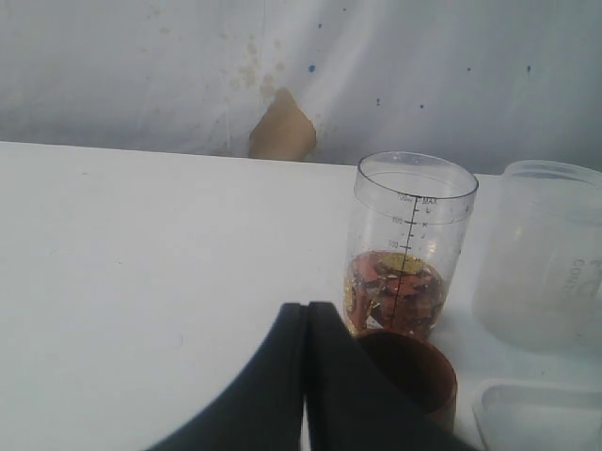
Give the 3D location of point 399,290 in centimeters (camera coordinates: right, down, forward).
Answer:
(7.3, 6.2, 33.7)

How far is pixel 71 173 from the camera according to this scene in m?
0.630

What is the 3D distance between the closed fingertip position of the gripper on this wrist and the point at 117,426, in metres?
0.242

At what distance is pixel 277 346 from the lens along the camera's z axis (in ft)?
0.300

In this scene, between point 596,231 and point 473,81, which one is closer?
point 596,231

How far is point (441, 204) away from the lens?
30.2 centimetres

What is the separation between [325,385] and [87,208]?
535 mm

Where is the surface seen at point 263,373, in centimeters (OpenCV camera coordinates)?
(-0.6, 2.9, 8.1)

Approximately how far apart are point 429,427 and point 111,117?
30.52 inches

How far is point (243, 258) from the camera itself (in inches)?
18.90

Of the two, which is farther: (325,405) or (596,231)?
(596,231)

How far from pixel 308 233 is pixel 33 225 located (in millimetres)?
300

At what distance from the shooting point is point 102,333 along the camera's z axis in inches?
14.64

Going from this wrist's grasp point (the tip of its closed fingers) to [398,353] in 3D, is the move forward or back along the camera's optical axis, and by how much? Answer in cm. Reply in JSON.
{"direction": "forward", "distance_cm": 16.7}

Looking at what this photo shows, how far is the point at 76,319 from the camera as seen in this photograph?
382 mm

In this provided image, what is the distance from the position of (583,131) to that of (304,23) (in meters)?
0.480

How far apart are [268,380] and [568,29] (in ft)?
2.537

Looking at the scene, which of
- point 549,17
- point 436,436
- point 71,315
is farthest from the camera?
point 549,17

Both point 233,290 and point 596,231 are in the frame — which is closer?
point 596,231

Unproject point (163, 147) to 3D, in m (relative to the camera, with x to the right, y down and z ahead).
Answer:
(-0.227, -0.097, 0.773)

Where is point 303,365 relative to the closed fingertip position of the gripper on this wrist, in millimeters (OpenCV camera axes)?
(-1, -1, -29)

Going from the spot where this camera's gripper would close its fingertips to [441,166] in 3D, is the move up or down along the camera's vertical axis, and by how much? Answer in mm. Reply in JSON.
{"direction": "up", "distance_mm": 62}

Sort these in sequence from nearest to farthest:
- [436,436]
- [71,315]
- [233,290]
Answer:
[436,436] → [71,315] → [233,290]

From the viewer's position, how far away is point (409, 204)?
0.993 ft

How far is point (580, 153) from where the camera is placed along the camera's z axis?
773 mm

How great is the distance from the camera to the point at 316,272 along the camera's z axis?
469 mm

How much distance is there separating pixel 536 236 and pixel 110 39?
631mm
